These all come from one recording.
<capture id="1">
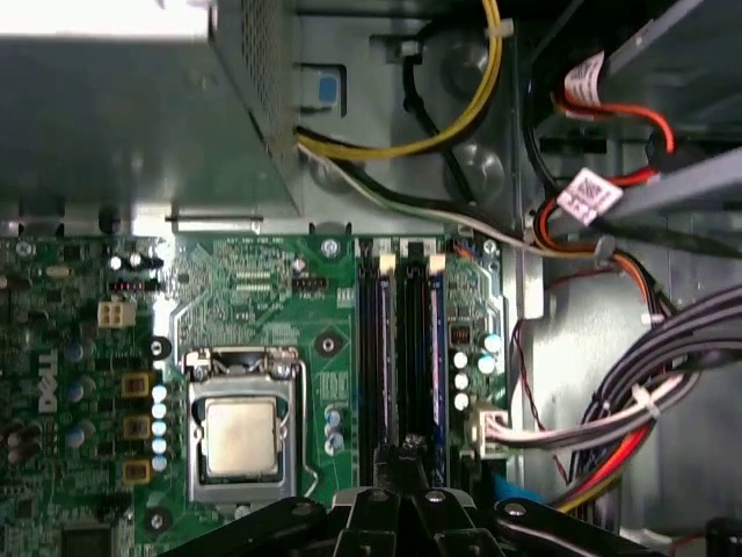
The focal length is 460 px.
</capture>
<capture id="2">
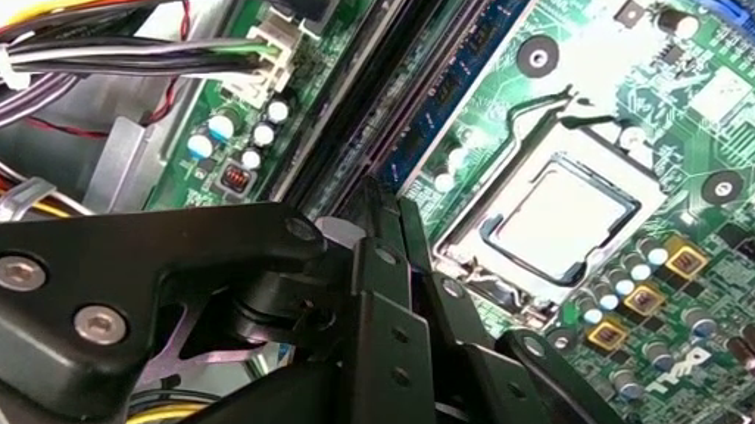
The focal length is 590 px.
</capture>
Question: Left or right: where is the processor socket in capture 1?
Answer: left

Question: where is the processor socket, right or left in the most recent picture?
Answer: right

